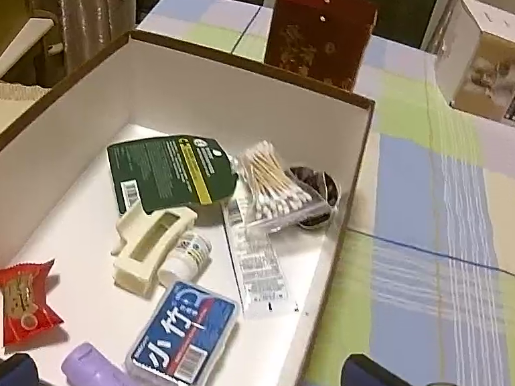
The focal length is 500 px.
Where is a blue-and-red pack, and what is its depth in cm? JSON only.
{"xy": [184, 334], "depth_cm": 34.6}
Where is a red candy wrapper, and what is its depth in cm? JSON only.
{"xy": [23, 304], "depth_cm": 35.3}
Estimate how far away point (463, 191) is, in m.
0.531
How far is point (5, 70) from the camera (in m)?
1.207
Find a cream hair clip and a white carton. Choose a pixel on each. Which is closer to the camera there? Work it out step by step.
Cream hair clip: at (149, 250), depth ≈ 41.5 cm
White carton: at (507, 80), depth ≈ 58.6 cm
Depths: 41.5 < 58.6
Closer: cream hair clip
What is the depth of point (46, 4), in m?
1.603
